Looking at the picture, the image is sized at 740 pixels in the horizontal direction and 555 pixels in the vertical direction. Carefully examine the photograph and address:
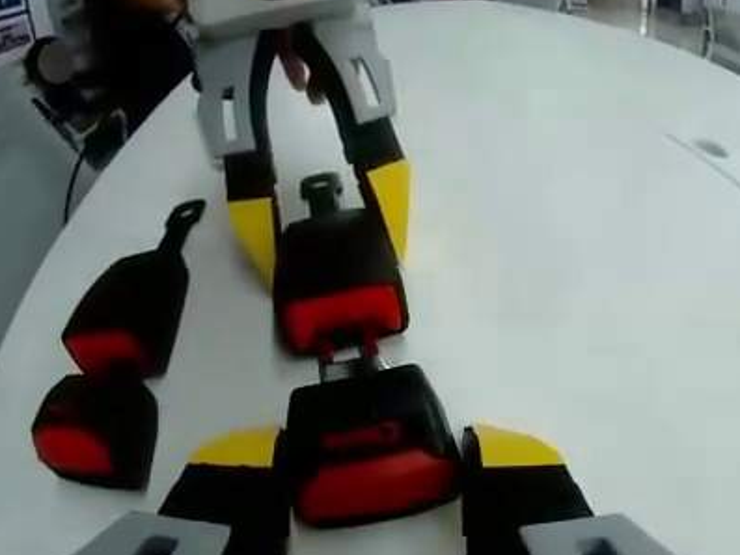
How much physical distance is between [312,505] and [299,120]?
0.383 metres

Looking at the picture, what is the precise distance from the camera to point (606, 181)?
240 mm

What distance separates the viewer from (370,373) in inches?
5.28

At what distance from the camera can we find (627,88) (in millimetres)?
407

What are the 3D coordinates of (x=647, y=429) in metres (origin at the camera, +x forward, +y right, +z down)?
(0.114, 0.105, 0.058)

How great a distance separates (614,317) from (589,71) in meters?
0.491

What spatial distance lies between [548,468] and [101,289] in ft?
0.659

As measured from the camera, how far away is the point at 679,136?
11.46 inches

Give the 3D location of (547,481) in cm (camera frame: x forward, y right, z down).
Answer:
(7.5, 4.1, 4.7)

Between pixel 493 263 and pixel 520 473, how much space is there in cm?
12.8

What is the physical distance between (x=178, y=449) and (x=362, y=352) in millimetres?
86

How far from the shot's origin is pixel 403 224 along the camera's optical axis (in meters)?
0.192

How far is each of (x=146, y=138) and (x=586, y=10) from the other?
5541mm

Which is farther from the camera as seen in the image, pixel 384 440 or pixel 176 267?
pixel 176 267

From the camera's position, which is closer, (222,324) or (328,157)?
(222,324)

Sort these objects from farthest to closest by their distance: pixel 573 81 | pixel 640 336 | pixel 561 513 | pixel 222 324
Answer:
pixel 573 81 > pixel 222 324 > pixel 640 336 > pixel 561 513

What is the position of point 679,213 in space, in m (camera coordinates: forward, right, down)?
(0.204, 0.210, -0.041)

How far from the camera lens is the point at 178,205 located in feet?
0.916

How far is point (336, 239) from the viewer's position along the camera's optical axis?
17.4cm

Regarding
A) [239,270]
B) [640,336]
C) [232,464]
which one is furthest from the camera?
[239,270]

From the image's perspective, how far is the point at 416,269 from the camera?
0.646 ft

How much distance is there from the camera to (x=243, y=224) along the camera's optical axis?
0.178m
